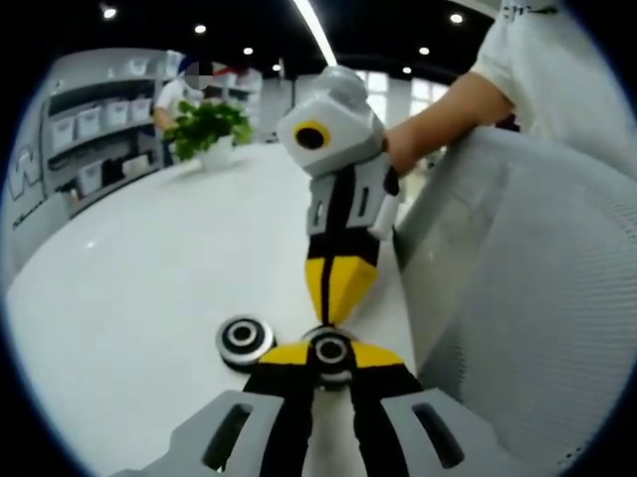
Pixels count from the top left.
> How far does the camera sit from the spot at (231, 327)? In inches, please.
5.1
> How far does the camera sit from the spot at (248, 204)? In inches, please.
15.0
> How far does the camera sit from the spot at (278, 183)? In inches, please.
20.0
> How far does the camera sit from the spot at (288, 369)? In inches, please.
3.2
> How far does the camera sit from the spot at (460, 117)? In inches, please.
7.1
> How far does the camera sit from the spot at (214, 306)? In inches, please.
6.6
